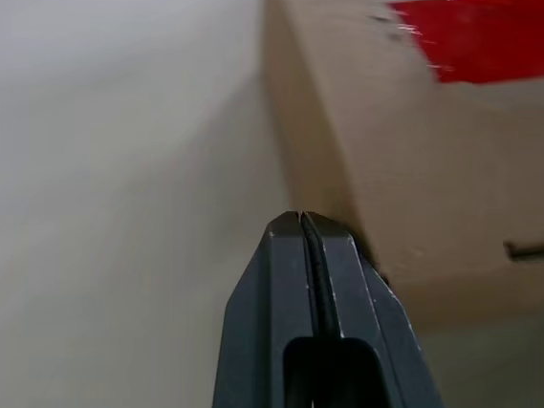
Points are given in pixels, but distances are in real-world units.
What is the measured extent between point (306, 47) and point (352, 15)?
0.073 feet

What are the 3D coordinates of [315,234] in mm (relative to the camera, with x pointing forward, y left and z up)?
(75, -9, -6)

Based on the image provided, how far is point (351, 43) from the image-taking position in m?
0.11

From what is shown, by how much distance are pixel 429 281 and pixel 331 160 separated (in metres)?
0.04

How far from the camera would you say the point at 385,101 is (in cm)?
9.7

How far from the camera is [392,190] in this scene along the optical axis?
0.267ft

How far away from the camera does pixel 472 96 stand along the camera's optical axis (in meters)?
0.10

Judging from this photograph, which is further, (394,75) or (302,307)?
(394,75)

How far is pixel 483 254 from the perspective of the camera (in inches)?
2.88

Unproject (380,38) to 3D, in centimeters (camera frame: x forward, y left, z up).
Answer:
(11.1, -3.2, 4.9)

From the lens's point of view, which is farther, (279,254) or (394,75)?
(394,75)

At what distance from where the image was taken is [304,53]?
0.11 m

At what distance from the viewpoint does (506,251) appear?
7.3cm

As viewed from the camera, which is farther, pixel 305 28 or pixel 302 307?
pixel 305 28

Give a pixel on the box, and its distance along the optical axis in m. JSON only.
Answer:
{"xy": [417, 171], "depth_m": 0.084}

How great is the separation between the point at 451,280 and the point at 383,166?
0.092ft

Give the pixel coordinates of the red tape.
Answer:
(494, 32)

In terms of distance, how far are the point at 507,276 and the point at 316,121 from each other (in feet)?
0.19

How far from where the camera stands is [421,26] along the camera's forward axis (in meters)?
0.12
